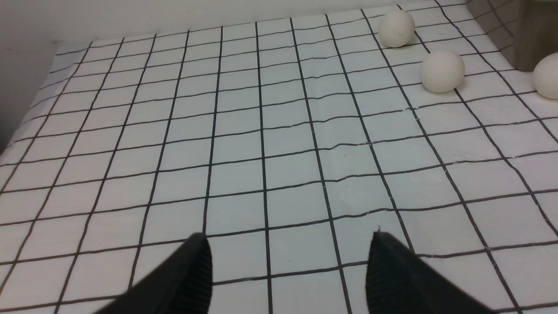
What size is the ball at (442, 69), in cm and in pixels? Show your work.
True size ≈ 3.9 cm
Edge pixels: (442, 50), (442, 92)
Size in the image = 92 - 50 = 42 px
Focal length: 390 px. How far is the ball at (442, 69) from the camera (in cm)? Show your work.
Depth = focal length × true size / size in the image = 390 × 3.9 / 42 = 36.2 cm
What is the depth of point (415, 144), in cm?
34.0
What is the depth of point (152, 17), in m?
0.55
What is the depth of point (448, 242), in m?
0.27
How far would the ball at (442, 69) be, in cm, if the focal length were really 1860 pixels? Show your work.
Depth = focal length × true size / size in the image = 1860 × 3.9 / 42 = 172.7 cm
